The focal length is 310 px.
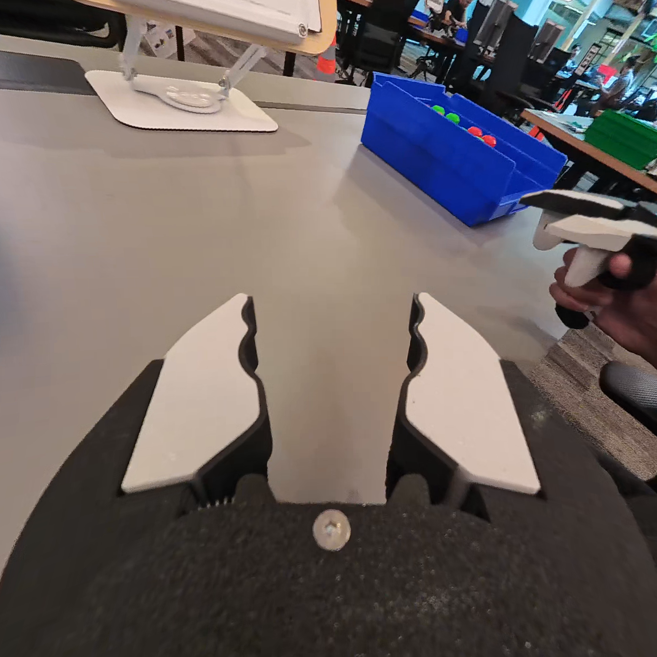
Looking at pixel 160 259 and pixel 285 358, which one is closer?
pixel 285 358

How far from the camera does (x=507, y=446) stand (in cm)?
6.6

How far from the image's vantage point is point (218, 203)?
12.74 inches

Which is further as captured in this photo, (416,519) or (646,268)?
(646,268)

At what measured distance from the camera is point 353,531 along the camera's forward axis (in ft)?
0.165

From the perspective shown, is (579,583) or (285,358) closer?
(579,583)

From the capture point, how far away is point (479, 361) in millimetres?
88

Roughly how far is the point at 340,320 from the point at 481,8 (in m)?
3.959

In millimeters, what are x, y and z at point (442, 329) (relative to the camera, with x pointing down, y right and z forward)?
(0, 38, 101)

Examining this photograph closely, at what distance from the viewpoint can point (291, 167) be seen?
41.7cm

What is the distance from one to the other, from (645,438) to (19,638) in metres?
1.934

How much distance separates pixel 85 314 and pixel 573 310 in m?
0.432

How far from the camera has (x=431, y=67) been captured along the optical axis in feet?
14.542

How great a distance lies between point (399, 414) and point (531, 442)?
2.8 centimetres

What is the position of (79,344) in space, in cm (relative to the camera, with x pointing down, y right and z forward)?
(0.9, -15.5, 19.7)

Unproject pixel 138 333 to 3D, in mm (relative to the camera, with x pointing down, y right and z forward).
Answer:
(2, -128, 212)

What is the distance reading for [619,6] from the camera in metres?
4.620

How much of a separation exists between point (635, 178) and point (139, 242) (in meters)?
1.832

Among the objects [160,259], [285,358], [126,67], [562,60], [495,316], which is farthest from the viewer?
[562,60]

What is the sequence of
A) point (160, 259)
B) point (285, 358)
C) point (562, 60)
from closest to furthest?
1. point (285, 358)
2. point (160, 259)
3. point (562, 60)

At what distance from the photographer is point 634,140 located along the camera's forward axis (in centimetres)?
120.3

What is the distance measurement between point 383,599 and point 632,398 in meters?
0.462

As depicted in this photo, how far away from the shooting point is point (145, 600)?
0.044 m
